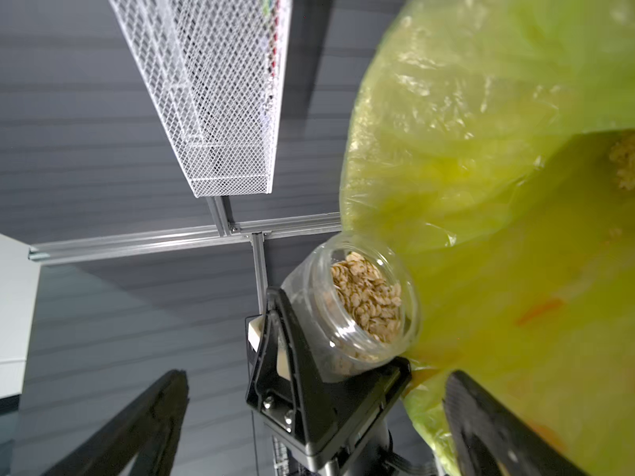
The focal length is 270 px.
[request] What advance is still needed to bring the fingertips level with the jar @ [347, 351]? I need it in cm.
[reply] 4.1 cm
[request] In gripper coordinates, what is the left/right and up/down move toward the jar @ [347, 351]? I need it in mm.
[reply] right 15 mm, down 30 mm
